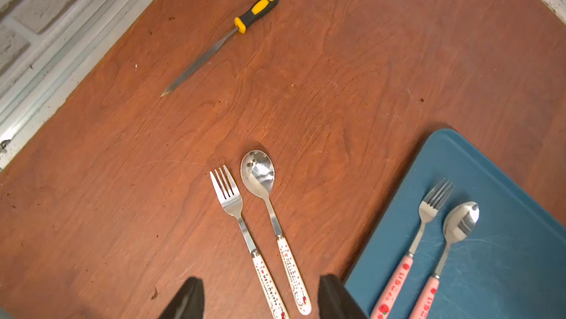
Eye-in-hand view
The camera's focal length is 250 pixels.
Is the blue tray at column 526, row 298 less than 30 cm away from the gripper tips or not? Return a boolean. false
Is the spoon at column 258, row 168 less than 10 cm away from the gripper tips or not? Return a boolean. false
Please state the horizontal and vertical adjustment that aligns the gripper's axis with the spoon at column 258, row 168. left 0.7 cm; down 5.8 cm
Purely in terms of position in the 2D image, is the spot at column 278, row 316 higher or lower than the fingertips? lower
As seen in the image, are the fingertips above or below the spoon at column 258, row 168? below
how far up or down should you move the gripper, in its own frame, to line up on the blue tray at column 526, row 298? down 23.6 cm
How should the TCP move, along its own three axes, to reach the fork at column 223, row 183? left 4.6 cm; down 7.7 cm; forward 16.6 cm
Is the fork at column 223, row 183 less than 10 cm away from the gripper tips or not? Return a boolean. false
